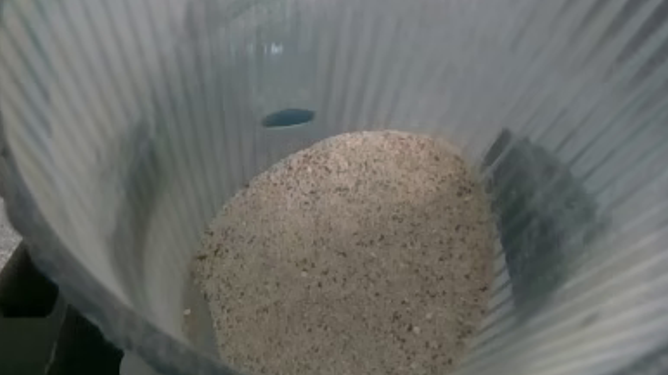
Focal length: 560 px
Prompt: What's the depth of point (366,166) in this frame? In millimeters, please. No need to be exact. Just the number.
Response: 181

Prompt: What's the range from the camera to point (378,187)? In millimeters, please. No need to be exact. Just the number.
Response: 179

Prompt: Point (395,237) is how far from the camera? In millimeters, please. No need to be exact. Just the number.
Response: 176

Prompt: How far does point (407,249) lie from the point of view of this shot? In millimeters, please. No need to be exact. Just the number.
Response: 175

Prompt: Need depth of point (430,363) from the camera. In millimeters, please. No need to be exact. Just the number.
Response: 161

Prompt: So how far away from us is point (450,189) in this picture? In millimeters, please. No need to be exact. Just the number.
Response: 182

